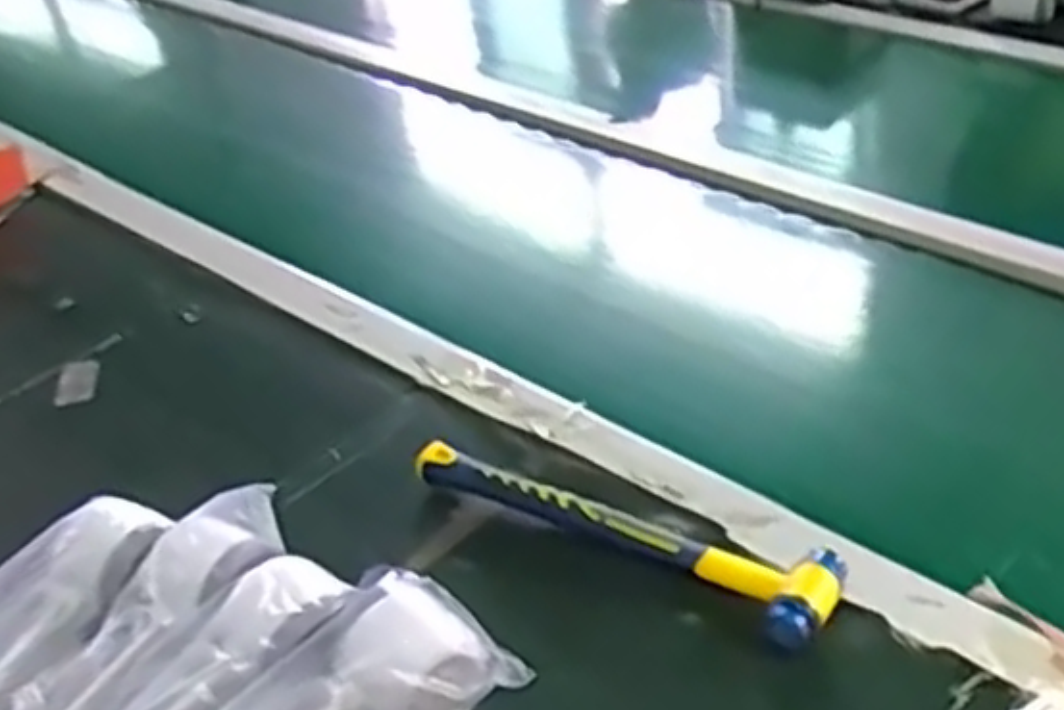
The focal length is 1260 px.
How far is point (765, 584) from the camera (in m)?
0.666
